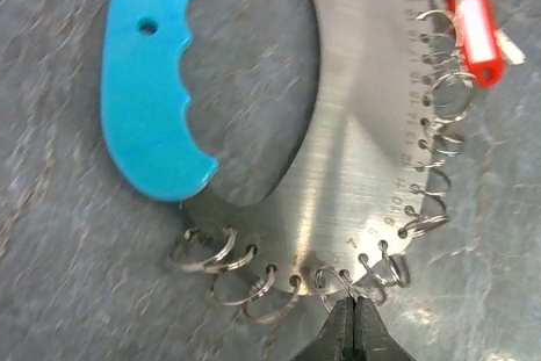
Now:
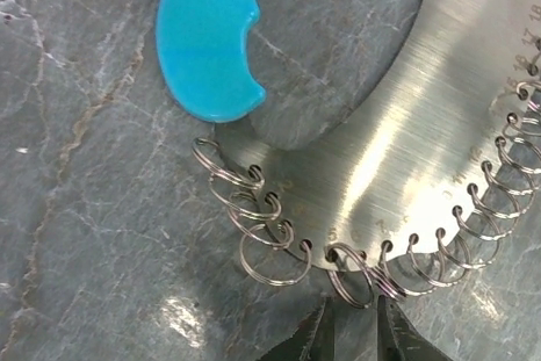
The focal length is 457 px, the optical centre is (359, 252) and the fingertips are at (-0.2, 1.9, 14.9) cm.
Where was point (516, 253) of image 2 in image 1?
[422, 266]
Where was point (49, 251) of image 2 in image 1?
out of view
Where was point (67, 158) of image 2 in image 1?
out of view
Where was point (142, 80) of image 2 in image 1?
[56, 183]
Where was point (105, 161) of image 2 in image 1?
[32, 264]
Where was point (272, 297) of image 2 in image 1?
[217, 353]
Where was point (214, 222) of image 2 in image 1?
[150, 297]
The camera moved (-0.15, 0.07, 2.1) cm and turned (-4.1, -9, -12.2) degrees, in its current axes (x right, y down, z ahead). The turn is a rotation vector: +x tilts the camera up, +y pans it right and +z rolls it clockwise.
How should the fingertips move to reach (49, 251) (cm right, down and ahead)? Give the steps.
In image 1: out of view, so can't triangulate
Estimated depth ≈ 13.2 cm
Right of the camera = (x - centre x) × depth / focal length = (49 - 359) × 13.2 / 457 = -9.0 cm
Down from the camera = (y - centre y) × depth / focal length = (251 - 252) × 13.2 / 457 = 0.0 cm
From the fingertips = (right, down, depth) - fingertips = (-9.0, 0.0, 13.2) - (-0.2, 1.9, 14.9) = (-8.8, -1.9, -1.7) cm
Between the fingers? no
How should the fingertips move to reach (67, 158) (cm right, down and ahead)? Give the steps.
In image 1: out of view, so can't triangulate
Estimated depth ≈ 13.2 cm
Right of the camera = (x - centre x) × depth / focal length = (67 - 359) × 13.2 / 457 = -8.4 cm
Down from the camera = (y - centre y) × depth / focal length = (158 - 252) × 13.2 / 457 = -2.7 cm
From the fingertips = (right, down, depth) - fingertips = (-8.4, -2.7, 13.2) - (-0.2, 1.9, 14.9) = (-8.2, -4.6, -1.7) cm
Between the fingers? no
